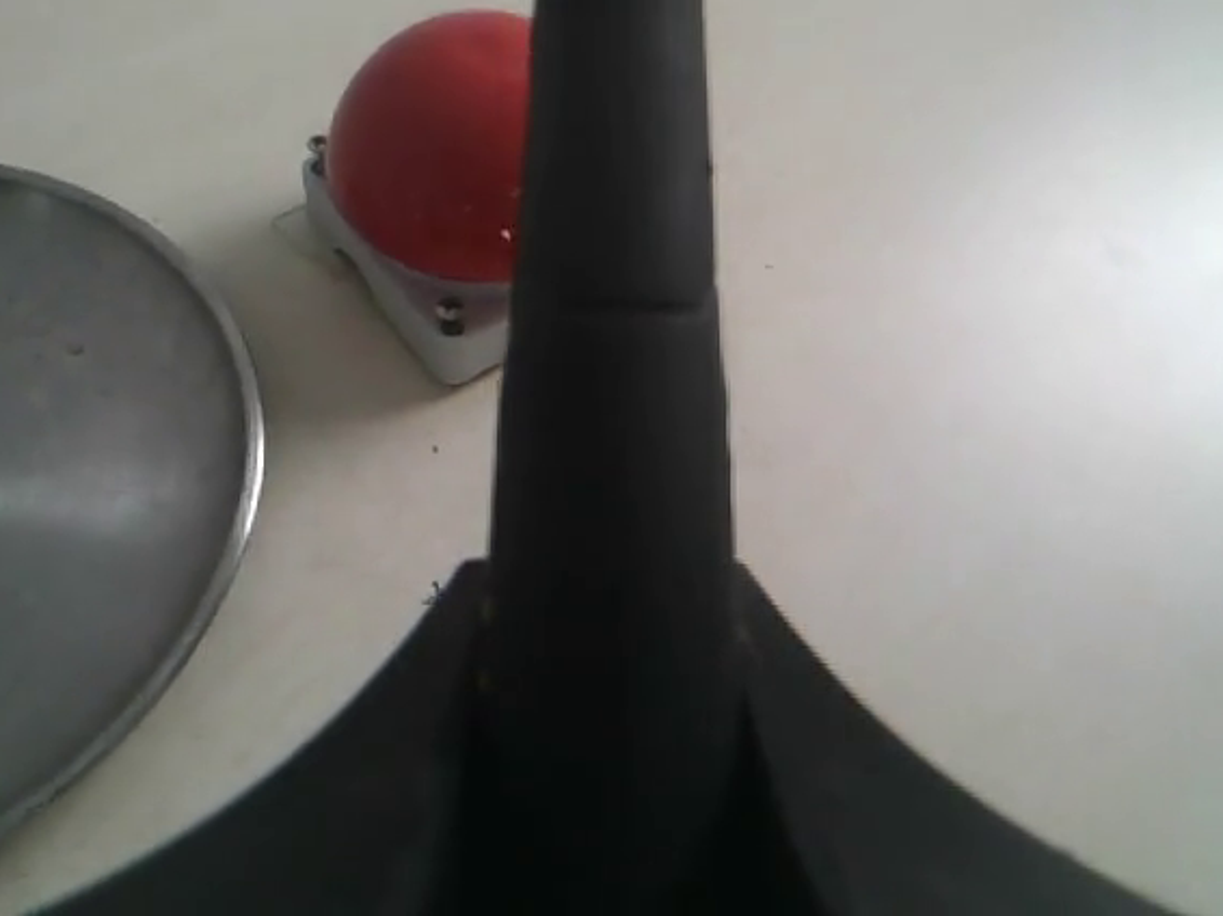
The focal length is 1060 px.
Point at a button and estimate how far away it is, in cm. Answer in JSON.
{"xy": [431, 147], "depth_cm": 27.9}
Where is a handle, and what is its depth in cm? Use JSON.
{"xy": [614, 310], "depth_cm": 8.6}
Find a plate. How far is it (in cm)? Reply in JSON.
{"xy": [61, 485], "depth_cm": 27.5}
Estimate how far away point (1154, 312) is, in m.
0.37
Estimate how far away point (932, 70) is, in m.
0.42
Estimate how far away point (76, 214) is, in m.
0.31
